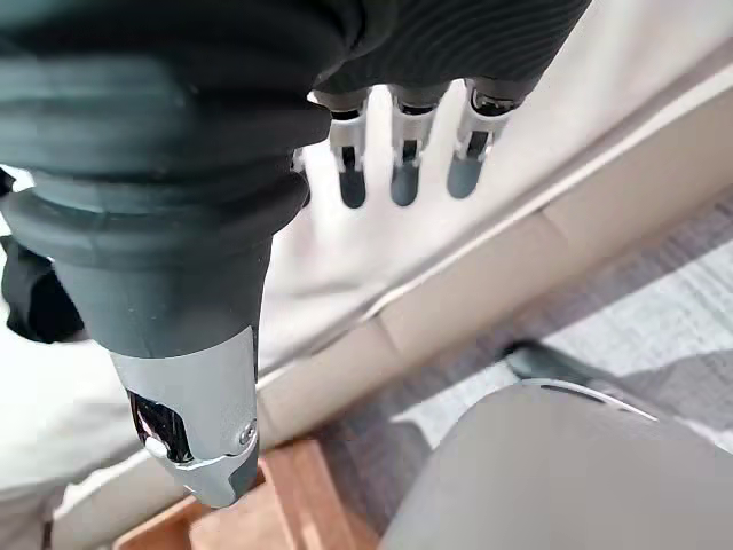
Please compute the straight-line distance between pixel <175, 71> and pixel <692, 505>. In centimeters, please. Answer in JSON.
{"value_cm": 21.2}
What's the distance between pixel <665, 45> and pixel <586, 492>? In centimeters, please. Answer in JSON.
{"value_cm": 33.6}
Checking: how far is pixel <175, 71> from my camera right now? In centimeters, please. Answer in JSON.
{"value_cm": 4.2}
